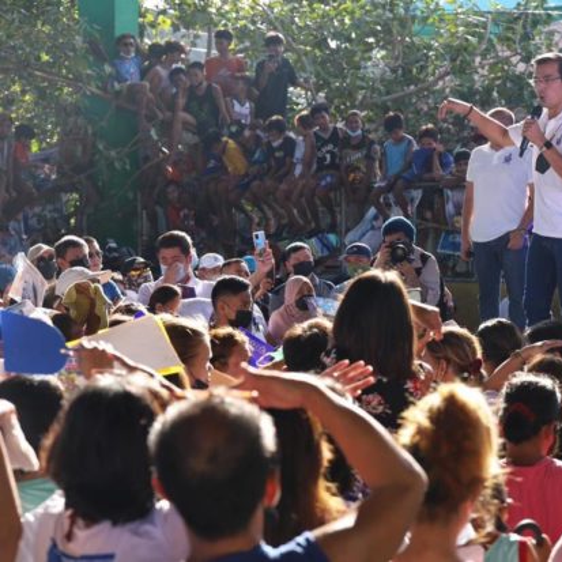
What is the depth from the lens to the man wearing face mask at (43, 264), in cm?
1185.2
